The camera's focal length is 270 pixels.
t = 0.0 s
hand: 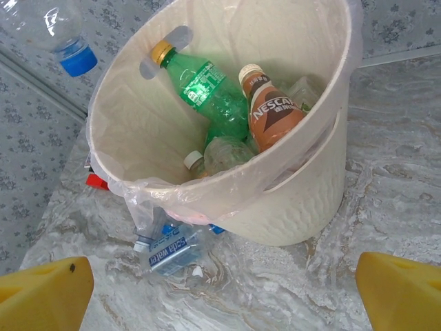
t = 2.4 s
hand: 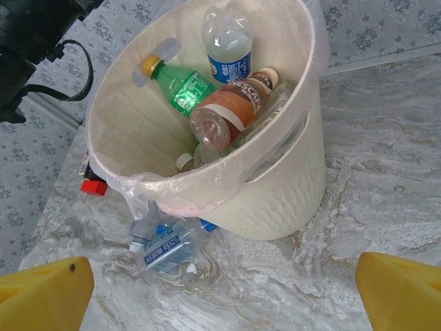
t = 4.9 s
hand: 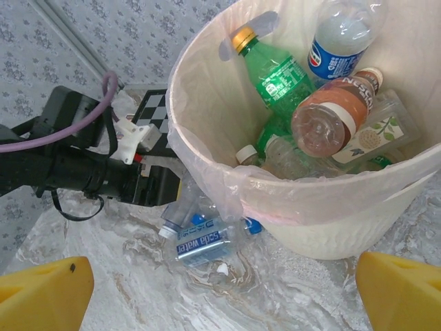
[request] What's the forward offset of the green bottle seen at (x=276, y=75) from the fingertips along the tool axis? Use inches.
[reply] Around 10.0 in
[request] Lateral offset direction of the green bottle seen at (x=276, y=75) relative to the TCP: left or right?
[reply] Right
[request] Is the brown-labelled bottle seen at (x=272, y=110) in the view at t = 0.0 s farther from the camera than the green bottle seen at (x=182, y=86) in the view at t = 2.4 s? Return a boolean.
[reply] False
